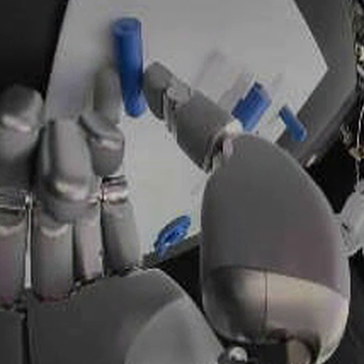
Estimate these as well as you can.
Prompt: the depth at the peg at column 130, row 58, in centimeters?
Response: The peg at column 130, row 58 sits about 10.8 centimeters away.

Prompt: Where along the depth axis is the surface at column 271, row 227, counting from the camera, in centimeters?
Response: Estimated at 6.8 centimeters.

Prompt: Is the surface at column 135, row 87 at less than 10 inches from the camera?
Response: yes

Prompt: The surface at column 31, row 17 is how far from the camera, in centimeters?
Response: The surface at column 31, row 17 sits about 8.0 centimeters away.

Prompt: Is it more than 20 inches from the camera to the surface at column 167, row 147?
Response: no

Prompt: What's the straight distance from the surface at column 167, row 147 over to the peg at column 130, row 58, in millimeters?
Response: Close to 106 millimeters.

